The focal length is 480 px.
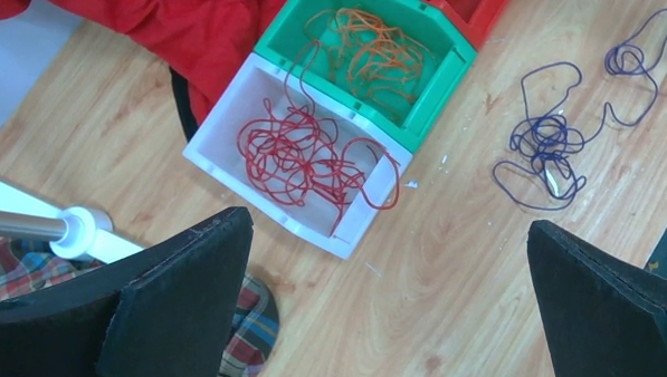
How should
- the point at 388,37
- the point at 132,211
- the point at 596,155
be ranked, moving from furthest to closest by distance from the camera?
1. the point at 132,211
2. the point at 388,37
3. the point at 596,155

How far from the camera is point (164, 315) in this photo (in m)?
0.10

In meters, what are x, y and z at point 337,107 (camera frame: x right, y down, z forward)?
(0.005, -0.074, 0.440)

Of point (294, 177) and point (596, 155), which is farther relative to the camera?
point (294, 177)

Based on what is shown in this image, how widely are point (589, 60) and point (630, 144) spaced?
0.10 metres

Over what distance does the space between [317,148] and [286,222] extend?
4.47 inches

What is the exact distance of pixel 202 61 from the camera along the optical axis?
524 mm

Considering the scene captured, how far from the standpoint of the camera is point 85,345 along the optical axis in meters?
0.08

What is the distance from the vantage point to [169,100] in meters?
0.58

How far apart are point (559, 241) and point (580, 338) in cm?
2.4

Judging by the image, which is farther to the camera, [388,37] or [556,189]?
[388,37]

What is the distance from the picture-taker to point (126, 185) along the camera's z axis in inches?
22.80

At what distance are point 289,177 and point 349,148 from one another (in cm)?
6.8

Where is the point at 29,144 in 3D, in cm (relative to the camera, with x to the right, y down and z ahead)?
(-36.7, -5.5, 62.6)

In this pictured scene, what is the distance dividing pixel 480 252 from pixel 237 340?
251mm

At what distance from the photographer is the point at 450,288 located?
0.46 metres

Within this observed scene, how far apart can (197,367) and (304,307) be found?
0.39 meters

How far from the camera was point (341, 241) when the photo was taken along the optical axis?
0.46 meters

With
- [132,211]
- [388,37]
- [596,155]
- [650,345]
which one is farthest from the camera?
[132,211]

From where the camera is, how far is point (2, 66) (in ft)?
1.97

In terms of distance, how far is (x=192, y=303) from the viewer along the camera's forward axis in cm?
11.4

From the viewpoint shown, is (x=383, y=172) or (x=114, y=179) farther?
(x=114, y=179)

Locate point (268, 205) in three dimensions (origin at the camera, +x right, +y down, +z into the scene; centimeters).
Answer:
(-5.6, 1.5, 44.1)
